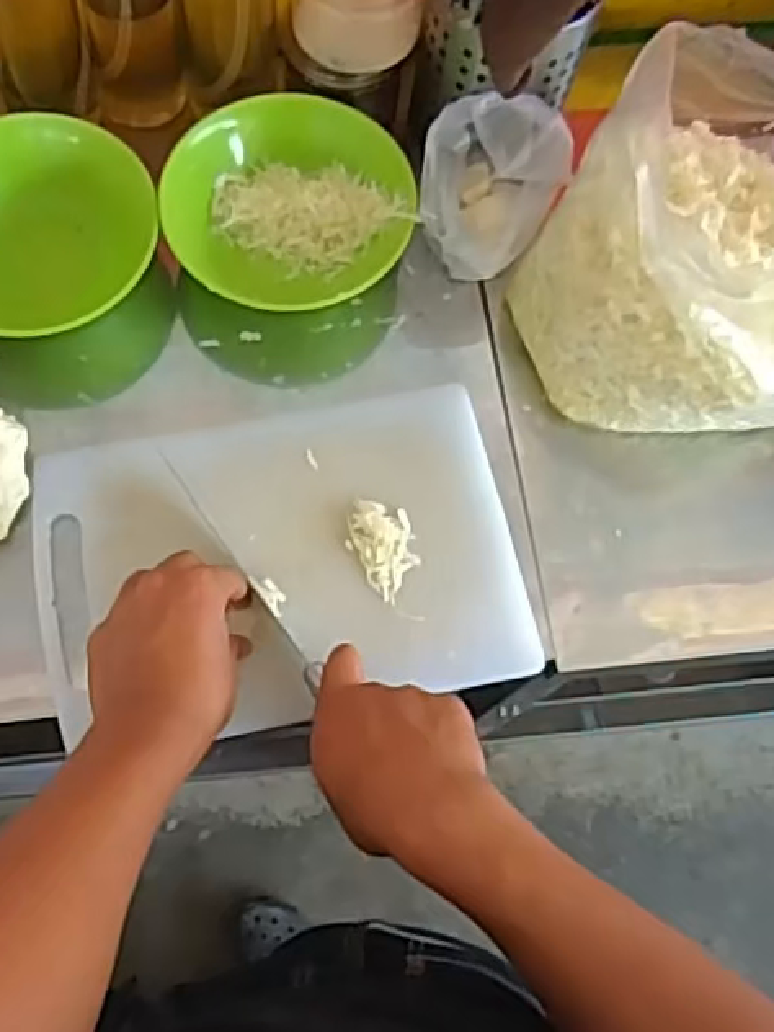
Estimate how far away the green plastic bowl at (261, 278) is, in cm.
69.3
